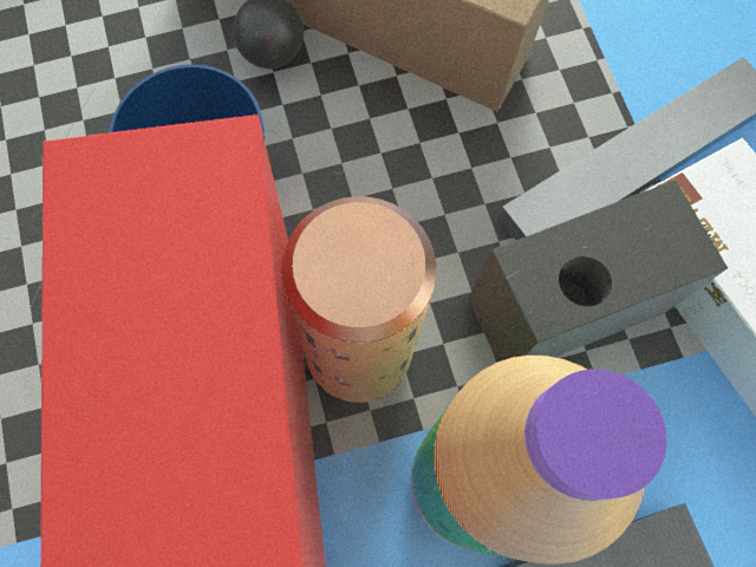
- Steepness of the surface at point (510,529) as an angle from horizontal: 64°
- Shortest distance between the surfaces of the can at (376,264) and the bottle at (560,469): 2.7 centimetres
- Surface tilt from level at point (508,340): 90°
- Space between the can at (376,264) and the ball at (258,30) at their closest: 13.9 centimetres
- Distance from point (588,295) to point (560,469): 18.5 centimetres
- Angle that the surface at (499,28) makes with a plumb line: 0°
